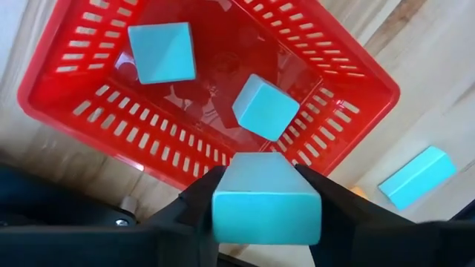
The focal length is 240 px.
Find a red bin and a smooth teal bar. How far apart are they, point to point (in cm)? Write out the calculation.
Red bin: at (70, 55), depth ≈ 10.9 cm
Smooth teal bar: at (265, 199), depth ≈ 6.5 cm
Difference across the image ≈ 10.0 cm
Depth difference = 10.9 − 6.5 = 4.4 cm
Distance = √(difference across the image² + depth difference²) = √(10.0² + 4.4²) = 10.9 cm
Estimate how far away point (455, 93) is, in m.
0.199
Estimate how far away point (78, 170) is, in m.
0.183
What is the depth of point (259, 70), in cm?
16.7
